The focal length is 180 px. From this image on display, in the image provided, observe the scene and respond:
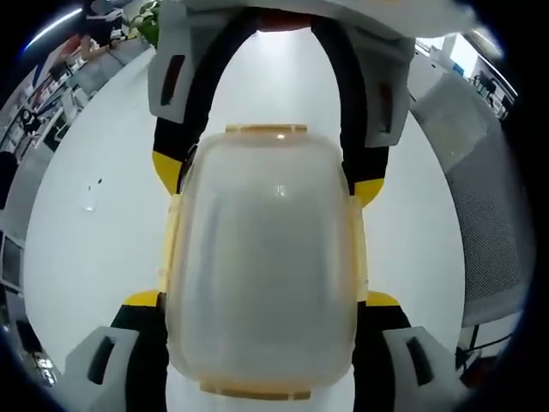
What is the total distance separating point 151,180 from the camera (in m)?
0.197

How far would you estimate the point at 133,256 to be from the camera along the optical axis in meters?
0.160

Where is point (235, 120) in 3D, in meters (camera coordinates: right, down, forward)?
(-0.046, -0.121, 0.230)

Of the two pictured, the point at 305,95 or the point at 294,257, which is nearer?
the point at 294,257

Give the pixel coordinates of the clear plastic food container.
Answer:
(266, 266)

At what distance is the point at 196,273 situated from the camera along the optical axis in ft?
0.438

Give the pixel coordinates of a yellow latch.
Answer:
[266, 130]

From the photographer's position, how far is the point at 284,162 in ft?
0.551

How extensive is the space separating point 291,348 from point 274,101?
303 mm

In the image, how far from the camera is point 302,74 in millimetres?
287

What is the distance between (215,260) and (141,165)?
189 mm

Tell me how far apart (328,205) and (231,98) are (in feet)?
0.767

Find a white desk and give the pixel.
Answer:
[94, 257]

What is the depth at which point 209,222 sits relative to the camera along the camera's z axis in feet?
0.491

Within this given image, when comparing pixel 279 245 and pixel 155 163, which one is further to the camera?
pixel 279 245

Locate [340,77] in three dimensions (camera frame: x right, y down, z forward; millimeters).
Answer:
(35, -63, 66)

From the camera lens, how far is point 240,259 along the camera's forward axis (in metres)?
0.138

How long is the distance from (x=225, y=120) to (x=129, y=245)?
20.7cm

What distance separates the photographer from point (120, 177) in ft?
0.672

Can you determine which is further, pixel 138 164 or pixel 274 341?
pixel 138 164

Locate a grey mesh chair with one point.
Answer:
(480, 206)
